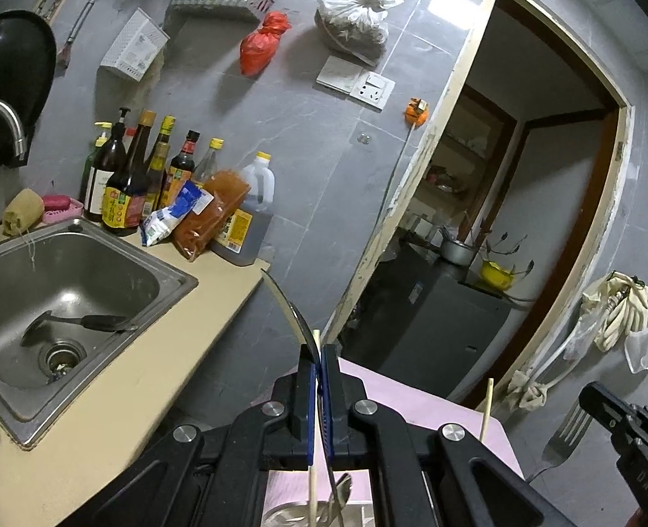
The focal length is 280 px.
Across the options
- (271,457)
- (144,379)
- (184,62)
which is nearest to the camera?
(271,457)

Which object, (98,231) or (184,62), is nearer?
(98,231)

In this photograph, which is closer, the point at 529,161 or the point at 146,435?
the point at 146,435

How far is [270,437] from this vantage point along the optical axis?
0.226 ft

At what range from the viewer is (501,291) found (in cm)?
121.3

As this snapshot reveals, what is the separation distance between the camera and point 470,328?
45.07 inches

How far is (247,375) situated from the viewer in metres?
0.816

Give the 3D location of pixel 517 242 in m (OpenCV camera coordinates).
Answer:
(1.076, -0.133, 1.309)

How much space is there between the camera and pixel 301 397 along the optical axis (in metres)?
0.083

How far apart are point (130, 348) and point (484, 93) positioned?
7.519 feet

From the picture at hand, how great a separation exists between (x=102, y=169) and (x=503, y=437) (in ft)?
3.367

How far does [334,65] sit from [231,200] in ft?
1.314

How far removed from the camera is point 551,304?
75.4 centimetres

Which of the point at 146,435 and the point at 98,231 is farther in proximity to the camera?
the point at 98,231

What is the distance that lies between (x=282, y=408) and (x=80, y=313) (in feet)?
1.930

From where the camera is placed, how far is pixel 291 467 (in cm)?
6.2

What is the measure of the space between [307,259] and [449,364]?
3.146ft

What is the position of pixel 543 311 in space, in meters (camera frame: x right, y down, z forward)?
(0.793, 0.159, 0.780)

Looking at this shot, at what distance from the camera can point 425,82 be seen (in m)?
0.557

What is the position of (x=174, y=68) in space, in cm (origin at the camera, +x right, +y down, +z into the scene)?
(-40.0, -54.3, 55.7)

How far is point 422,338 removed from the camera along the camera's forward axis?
45.21 inches

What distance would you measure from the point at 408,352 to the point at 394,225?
28.32 inches

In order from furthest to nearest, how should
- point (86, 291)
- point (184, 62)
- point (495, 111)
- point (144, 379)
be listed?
point (495, 111), point (184, 62), point (86, 291), point (144, 379)
